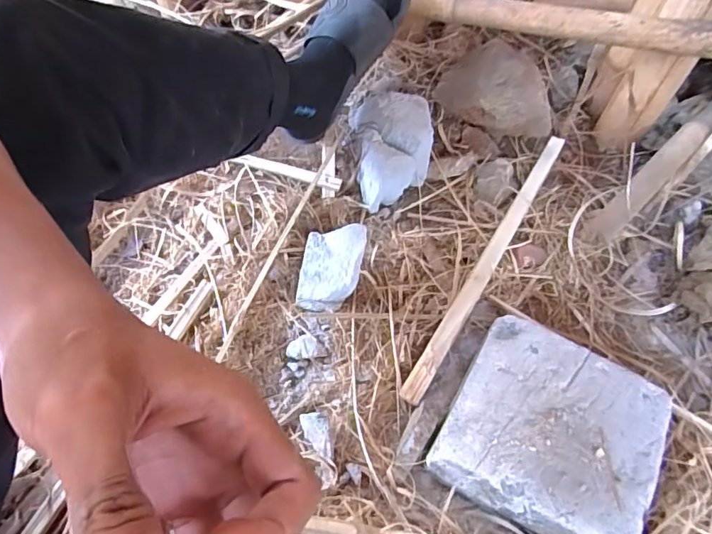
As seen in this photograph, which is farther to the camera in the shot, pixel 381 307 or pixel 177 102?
pixel 381 307

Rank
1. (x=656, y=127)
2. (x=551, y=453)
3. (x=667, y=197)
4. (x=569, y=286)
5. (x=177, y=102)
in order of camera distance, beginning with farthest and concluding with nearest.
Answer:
1. (x=656, y=127)
2. (x=667, y=197)
3. (x=569, y=286)
4. (x=551, y=453)
5. (x=177, y=102)

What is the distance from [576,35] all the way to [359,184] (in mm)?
375

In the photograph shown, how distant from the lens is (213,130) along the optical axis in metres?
0.474

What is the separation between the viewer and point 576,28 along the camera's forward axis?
28.72 inches

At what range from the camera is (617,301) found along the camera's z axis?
2.430ft

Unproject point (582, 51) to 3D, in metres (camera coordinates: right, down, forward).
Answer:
(0.472, -0.451, 1.070)

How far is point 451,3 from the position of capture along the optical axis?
76.9cm

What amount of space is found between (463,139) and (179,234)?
19.44 inches

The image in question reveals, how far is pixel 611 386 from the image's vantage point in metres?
0.565

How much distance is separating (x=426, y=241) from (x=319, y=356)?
0.773 feet

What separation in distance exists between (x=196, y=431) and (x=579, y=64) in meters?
1.108

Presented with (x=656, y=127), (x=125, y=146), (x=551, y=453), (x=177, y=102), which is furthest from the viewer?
(x=656, y=127)

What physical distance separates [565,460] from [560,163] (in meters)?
0.527

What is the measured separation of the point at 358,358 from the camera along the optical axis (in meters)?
0.624

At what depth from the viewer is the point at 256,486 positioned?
175 millimetres

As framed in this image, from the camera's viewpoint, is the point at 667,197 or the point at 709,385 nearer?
the point at 709,385

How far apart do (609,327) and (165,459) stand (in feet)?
2.210

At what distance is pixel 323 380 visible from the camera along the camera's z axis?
2.019 feet

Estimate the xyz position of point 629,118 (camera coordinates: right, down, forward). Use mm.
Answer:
(457, -250, 862)

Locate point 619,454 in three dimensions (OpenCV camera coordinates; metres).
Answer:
(0.267, 0.190, 0.522)

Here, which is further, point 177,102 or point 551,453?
point 551,453

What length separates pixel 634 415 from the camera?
54.7 cm
